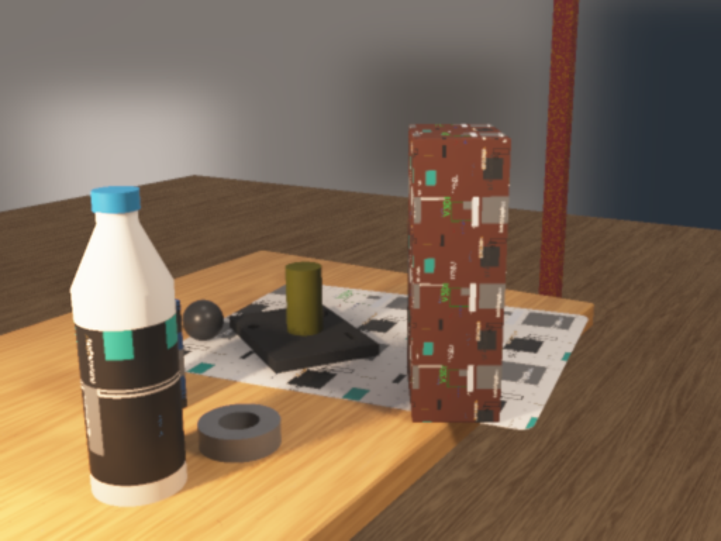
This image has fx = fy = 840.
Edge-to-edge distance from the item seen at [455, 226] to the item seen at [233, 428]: 10.7cm
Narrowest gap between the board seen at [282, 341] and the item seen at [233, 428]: 10.7cm
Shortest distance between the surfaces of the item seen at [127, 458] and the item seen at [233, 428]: 2.1cm
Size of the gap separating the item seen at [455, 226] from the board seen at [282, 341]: 4.6cm
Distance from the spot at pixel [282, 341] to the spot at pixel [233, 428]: 17.8cm
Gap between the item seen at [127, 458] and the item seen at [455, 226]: 18.5cm
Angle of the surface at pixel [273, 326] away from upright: 90°
